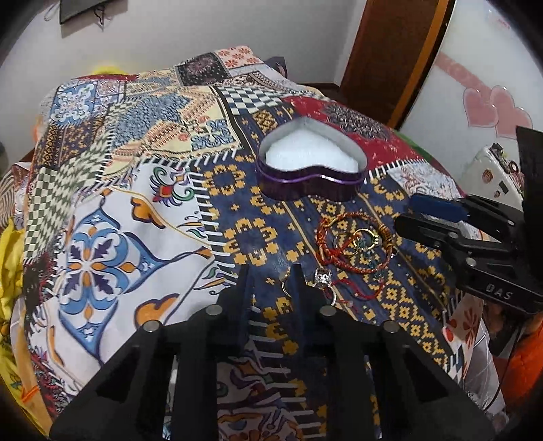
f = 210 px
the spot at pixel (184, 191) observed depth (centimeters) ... 17.9
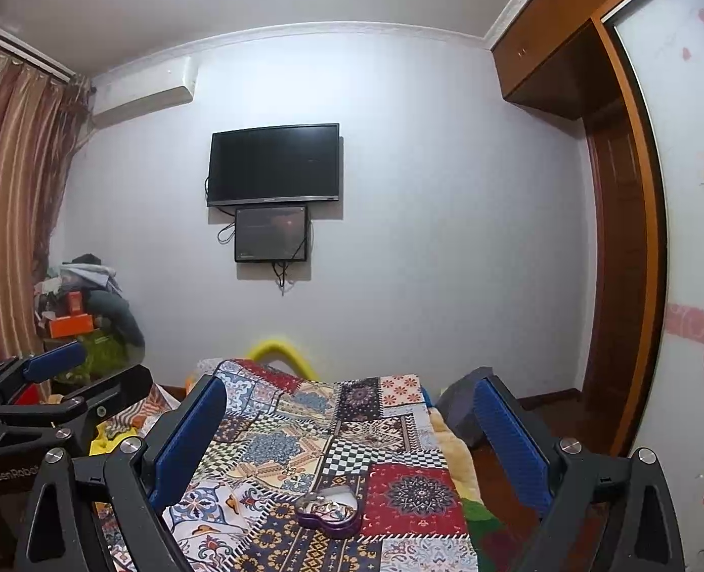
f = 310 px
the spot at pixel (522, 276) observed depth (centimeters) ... 170.2
